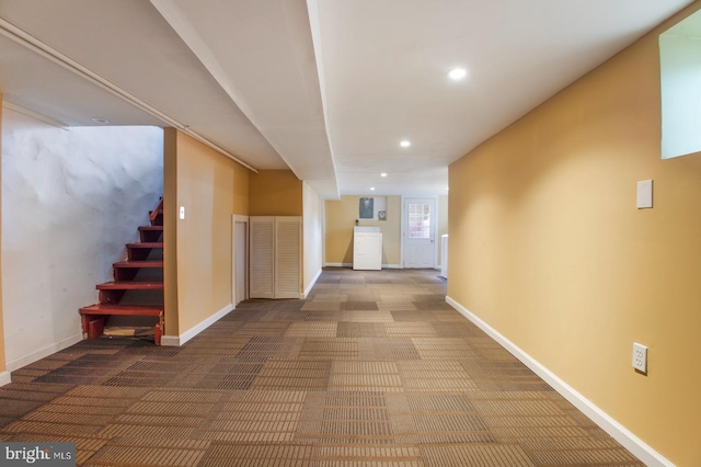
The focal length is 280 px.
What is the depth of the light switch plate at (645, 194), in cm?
145.9
